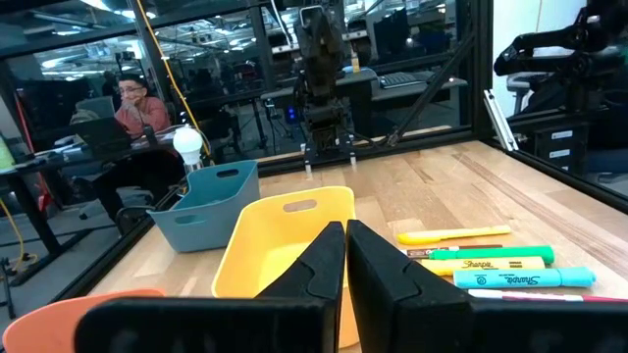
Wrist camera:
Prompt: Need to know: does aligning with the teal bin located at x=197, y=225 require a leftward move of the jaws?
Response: Yes.

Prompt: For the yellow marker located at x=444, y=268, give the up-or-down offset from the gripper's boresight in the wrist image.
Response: 14.8 centimetres down.

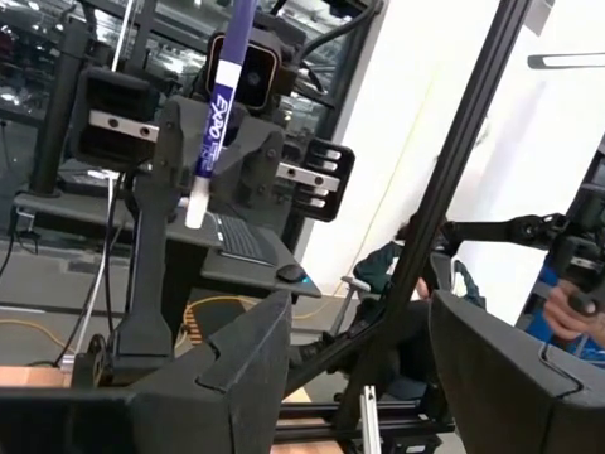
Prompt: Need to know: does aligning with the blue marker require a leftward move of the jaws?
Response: Yes.

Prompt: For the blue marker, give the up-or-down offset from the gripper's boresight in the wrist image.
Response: 8.0 centimetres up.

